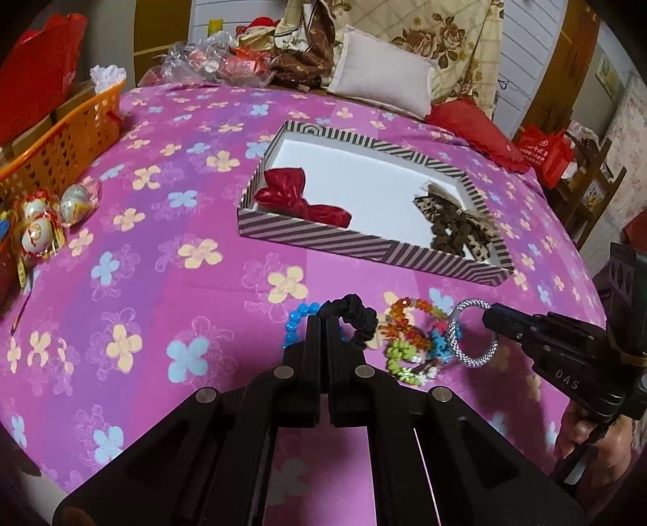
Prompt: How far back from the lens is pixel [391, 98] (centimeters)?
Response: approximately 73.5 cm

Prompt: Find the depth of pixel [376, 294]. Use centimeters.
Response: approximately 23.1 cm

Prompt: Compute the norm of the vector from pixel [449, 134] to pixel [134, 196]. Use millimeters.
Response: approximately 735 mm

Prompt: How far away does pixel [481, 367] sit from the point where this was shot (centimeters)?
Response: approximately 20.0 cm

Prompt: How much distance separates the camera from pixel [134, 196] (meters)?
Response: approximately 0.246 m

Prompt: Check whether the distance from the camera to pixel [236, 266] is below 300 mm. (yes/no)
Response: yes

